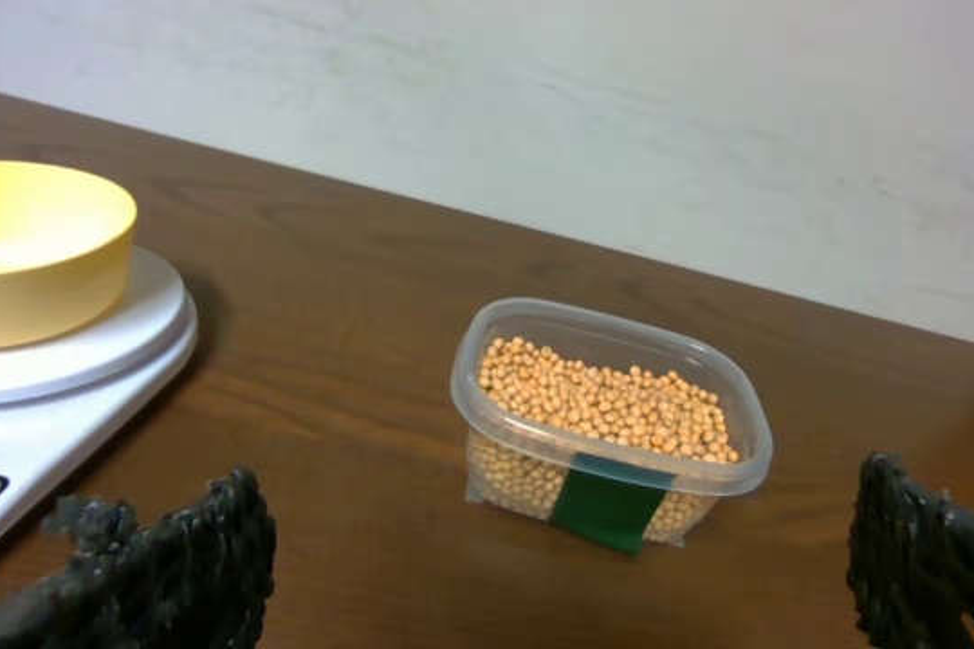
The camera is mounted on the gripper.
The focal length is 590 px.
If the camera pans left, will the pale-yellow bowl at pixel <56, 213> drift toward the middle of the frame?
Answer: yes
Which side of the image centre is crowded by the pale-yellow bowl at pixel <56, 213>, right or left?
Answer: left
